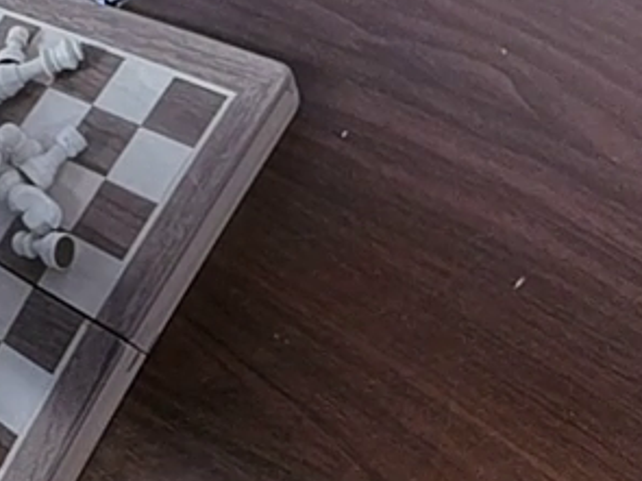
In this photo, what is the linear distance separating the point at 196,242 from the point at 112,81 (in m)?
0.096

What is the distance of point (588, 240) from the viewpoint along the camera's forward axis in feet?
1.018

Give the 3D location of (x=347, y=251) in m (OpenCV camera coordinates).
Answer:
(0.011, 0.005, 0.322)

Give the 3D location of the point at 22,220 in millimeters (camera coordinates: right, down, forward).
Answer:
(-128, -8, 301)

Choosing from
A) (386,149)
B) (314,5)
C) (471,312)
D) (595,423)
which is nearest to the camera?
(595,423)

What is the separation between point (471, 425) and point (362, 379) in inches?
1.90

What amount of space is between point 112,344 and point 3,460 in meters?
0.069

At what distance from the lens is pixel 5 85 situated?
1.105 feet

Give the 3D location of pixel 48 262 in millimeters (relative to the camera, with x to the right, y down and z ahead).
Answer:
(-115, 10, 298)

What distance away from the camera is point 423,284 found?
312 millimetres

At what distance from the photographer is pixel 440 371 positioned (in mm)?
297

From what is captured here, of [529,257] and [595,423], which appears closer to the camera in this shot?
[595,423]

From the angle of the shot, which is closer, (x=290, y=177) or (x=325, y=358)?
(x=325, y=358)

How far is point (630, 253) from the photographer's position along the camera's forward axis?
1.002 ft

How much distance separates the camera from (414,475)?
28.2 cm

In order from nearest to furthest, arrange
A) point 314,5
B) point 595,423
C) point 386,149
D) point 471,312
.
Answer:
point 595,423 → point 471,312 → point 386,149 → point 314,5

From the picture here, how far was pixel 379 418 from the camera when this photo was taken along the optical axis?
0.293 m

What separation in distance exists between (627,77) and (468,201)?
107mm

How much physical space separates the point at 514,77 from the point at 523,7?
45 millimetres

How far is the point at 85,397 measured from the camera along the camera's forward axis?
284 millimetres

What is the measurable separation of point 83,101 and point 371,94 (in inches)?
5.49

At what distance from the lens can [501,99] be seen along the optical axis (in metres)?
0.342

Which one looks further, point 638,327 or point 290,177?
point 290,177
